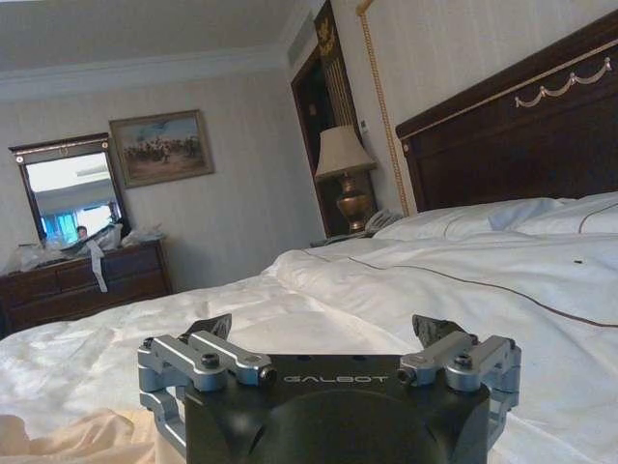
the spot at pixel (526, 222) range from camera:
1050mm
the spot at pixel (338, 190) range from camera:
3622mm
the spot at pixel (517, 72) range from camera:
1416mm
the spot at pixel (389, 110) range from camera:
2360mm
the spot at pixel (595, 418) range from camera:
306mm
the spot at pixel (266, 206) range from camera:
3801mm
